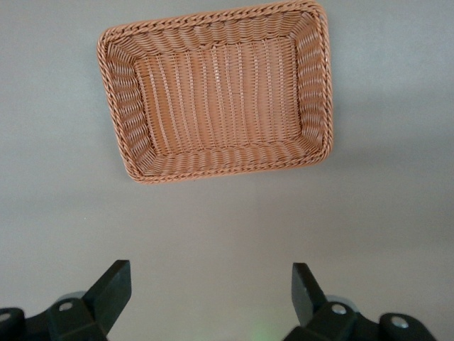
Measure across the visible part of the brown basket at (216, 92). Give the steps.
Real size: about 34.4 cm
Edges: (110, 106), (330, 79)
Size in pixels = sqrt((330 - 110)^2 + (106 - 79)^2) = 222 px
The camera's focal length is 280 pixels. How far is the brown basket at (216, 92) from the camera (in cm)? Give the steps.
Distance = focal length * real size / size in pixels = 280 * 34.4 / 222 = 43.4 cm
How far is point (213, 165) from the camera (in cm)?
47.5
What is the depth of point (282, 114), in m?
0.49
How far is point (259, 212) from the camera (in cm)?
54.7
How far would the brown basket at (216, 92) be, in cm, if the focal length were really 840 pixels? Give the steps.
Distance = focal length * real size / size in pixels = 840 * 34.4 / 222 = 130.2 cm
